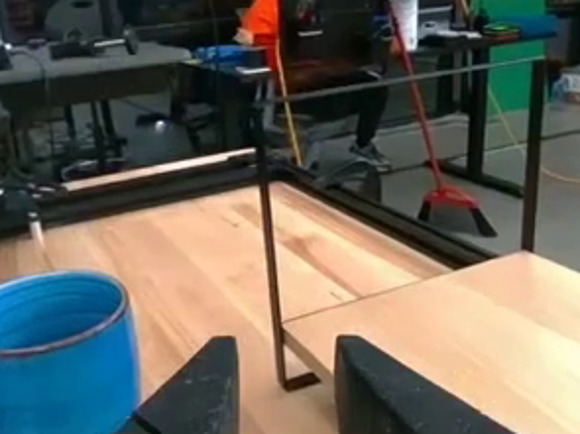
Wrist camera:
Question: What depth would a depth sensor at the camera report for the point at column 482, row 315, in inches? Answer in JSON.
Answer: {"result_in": 15.4}

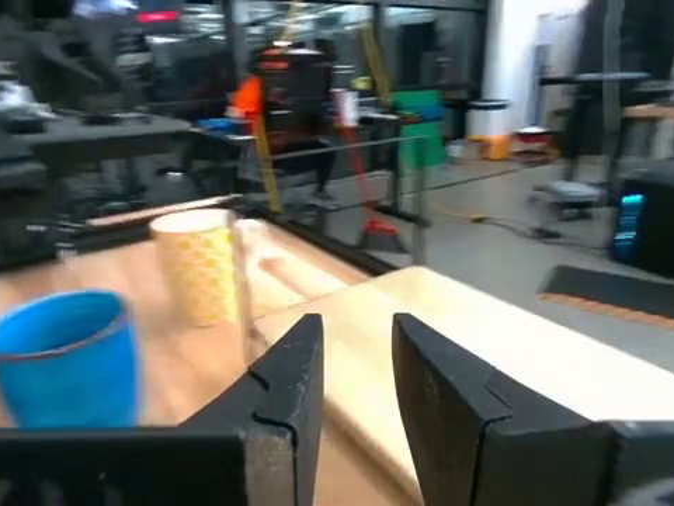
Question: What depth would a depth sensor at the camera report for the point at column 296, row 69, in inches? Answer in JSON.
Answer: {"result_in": 102.9}

